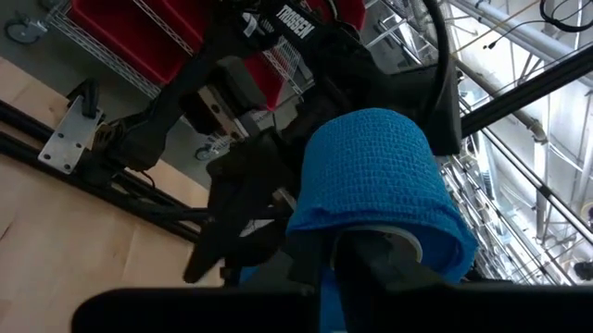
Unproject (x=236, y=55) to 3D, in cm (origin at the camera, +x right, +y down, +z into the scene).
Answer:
(-9.9, -18.3, 48.0)

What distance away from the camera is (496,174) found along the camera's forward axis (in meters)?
4.763

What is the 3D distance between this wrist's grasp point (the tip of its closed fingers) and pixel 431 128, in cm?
14.9

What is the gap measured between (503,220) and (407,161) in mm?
5668

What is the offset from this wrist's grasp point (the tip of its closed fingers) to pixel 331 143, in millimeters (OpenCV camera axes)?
(2, -29, 5)

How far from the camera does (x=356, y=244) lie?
0.074m

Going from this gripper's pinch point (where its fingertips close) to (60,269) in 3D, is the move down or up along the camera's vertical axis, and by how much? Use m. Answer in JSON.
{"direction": "down", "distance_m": 0.126}

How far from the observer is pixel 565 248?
3.956 metres

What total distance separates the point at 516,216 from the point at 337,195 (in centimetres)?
576.0

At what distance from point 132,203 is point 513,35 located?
360.7 cm

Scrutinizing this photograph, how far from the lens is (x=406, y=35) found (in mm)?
4869

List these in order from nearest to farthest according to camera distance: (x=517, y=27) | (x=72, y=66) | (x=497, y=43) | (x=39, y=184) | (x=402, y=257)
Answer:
1. (x=402, y=257)
2. (x=39, y=184)
3. (x=72, y=66)
4. (x=517, y=27)
5. (x=497, y=43)

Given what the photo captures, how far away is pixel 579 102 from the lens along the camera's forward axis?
2791 millimetres

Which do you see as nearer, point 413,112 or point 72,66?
point 413,112

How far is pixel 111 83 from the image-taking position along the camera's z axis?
180.2 cm

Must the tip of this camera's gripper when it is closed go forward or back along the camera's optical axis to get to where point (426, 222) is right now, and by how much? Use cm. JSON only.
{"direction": "back", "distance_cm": 1.9}

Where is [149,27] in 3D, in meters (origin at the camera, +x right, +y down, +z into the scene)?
(-0.835, -0.797, 1.669)

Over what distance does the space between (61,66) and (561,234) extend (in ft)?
18.425

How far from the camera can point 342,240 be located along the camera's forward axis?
83mm

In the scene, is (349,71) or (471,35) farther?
(471,35)

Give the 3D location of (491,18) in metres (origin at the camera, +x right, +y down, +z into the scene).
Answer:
(2.040, -1.597, 3.132)

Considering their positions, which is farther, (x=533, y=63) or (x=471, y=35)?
(x=471, y=35)

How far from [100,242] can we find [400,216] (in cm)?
55.7

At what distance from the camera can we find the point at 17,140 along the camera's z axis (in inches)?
17.81

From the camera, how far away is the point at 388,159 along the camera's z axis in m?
0.103

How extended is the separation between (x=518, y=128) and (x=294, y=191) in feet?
14.094

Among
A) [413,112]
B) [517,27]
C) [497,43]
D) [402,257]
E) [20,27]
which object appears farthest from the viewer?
[497,43]
